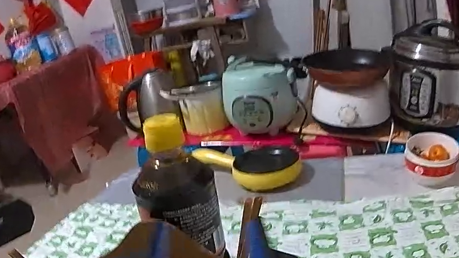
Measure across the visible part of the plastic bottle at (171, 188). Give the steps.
Real span ≈ 7.0 cm
Endpoints: (134, 195), (214, 182)
Apparent span = √((214 − 134)² + (195 − 182)²) = 81 px
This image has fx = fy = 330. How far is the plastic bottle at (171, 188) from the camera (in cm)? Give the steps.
Depth = focal length × real span ÷ apparent span = 330 × 7.0 ÷ 81 = 28.5 cm
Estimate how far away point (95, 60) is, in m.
2.123
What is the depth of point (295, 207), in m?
0.575
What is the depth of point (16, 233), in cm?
13.9
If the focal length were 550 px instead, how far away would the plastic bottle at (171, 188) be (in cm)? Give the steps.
Depth = focal length × real span ÷ apparent span = 550 × 7.0 ÷ 81 = 47.5 cm
